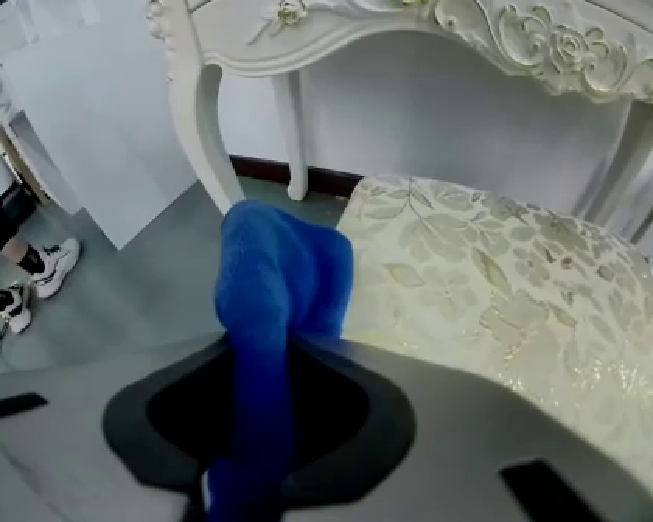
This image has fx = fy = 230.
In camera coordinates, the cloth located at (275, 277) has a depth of 10.6 centimeters.
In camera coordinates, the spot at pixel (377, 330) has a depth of 12.3 centimeters.
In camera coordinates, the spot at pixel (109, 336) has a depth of 52.2 centimeters.
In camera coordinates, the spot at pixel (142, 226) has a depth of 73.6 centimeters.
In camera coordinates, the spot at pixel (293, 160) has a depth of 67.8 centimeters.
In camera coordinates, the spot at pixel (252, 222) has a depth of 11.0 centimeters.
